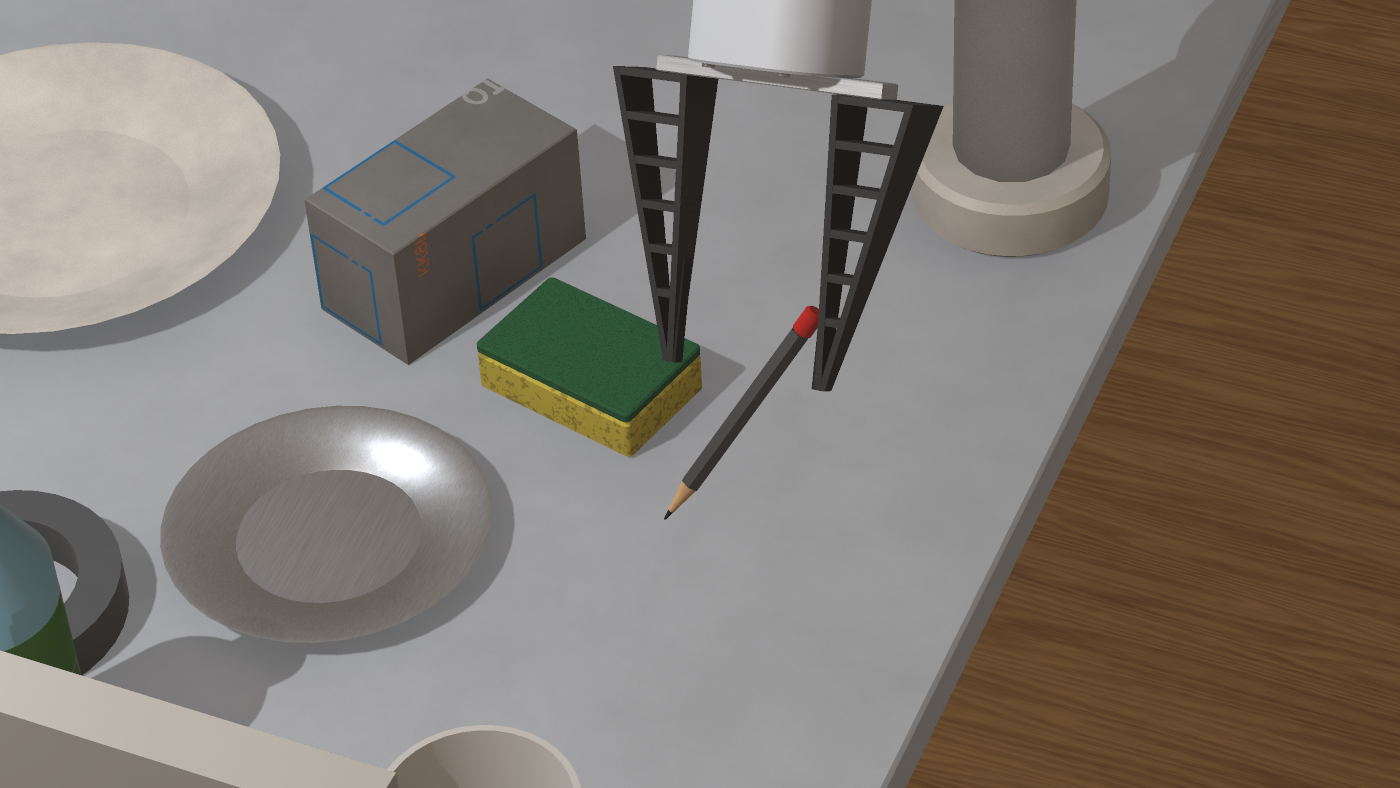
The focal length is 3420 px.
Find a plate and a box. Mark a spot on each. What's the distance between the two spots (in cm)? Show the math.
Plate: at (326, 524), depth ≈ 162.4 cm
Box: at (446, 220), depth ≈ 167.7 cm
Difference in the image plane ≈ 15.6 cm
Depth difference = 167.7 - 162.4 = 5.3 cm
Straight-line distance = √(difference in the image plane² + depth difference²) = √(15.6² + 5.3²) = 16.5 cm
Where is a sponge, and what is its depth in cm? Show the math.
Position in the image: (587, 366)
Edges: (500, 321), (680, 409)
Size in pixels = √((680 - 500)² + (409 - 321)²) = 200 px
Physical size ≈ 10.0 cm
Distance = focal length × physical size / size in pixels = 3420 × 10.0 / 200 = 171.0 cm
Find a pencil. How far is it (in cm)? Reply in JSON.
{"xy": [746, 406], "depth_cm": 126.6}
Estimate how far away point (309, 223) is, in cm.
170.2
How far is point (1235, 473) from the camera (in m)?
2.86
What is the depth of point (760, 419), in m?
1.67
